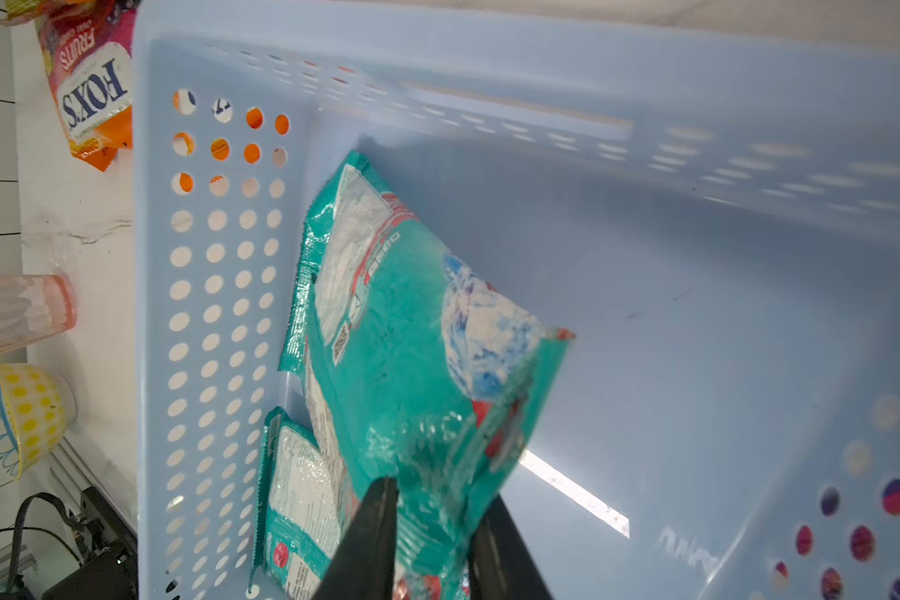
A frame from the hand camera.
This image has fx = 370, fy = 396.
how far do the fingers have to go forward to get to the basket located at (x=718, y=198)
6.2 centimeters
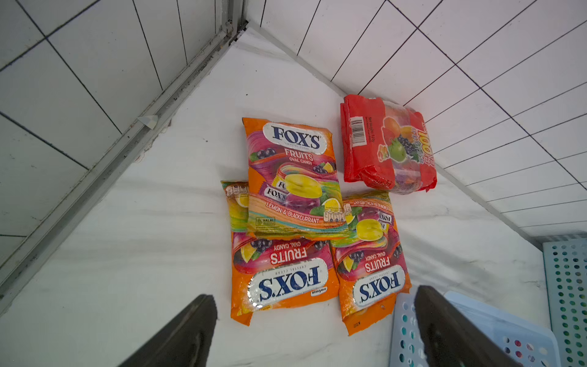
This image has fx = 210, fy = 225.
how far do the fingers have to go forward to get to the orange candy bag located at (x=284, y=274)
10.4 centimeters
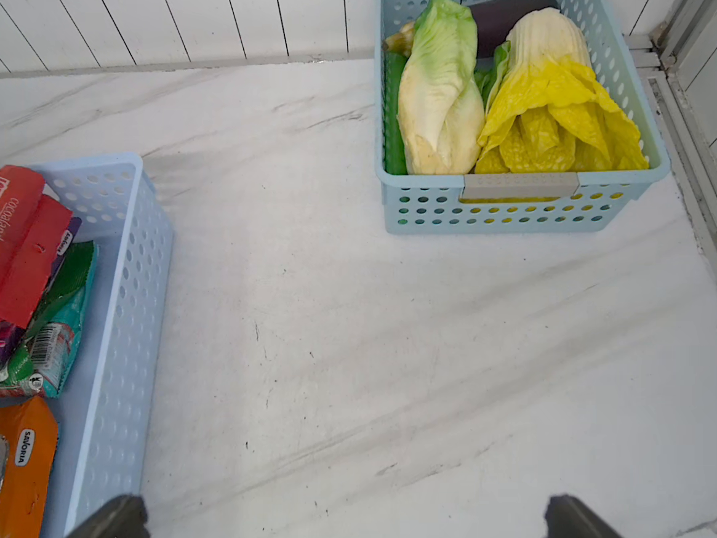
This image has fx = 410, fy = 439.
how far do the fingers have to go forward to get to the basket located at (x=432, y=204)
26.2 centimeters
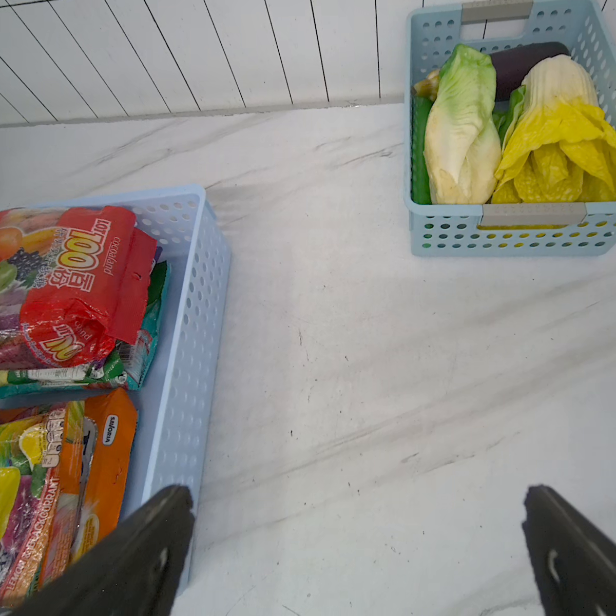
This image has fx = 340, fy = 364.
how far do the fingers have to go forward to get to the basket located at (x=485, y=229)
25.1 centimeters
